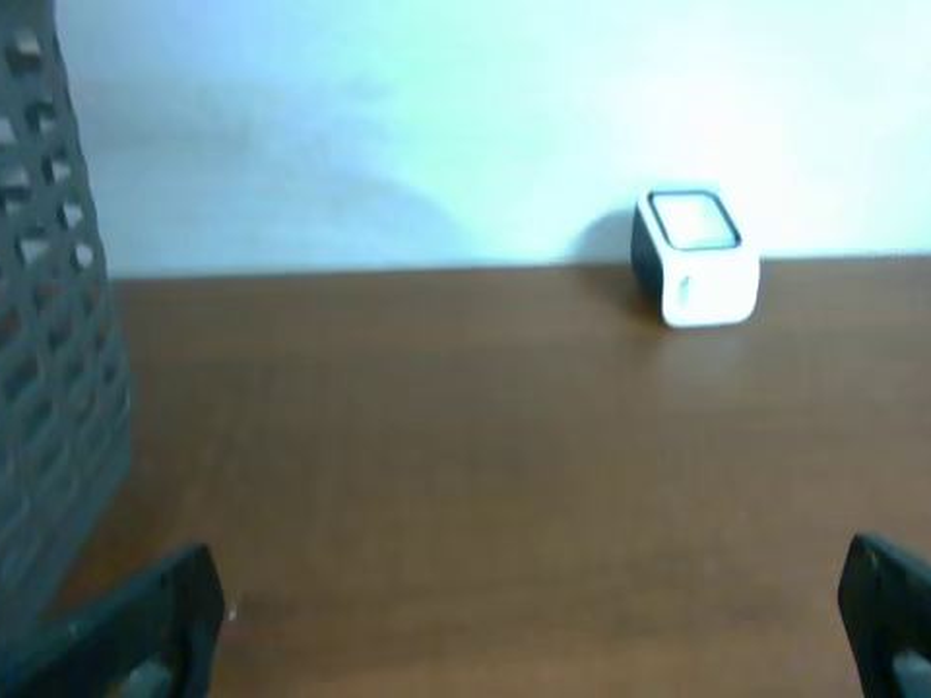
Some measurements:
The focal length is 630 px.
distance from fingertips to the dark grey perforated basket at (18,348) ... 27.5 cm
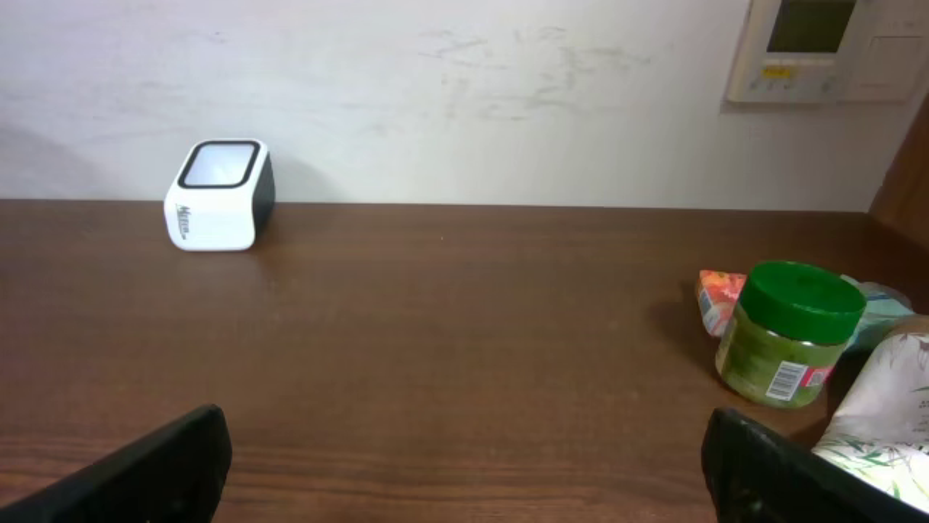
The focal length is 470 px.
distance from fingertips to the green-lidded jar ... 28.2 cm
